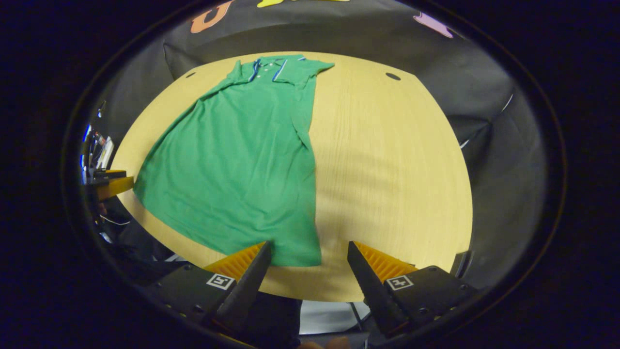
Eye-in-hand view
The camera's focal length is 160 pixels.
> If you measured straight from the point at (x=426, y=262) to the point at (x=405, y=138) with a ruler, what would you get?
About 236 mm
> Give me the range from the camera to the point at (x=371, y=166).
About 204 mm
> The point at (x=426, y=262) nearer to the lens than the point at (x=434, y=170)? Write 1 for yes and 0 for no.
1
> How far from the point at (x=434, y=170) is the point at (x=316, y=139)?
About 211 mm
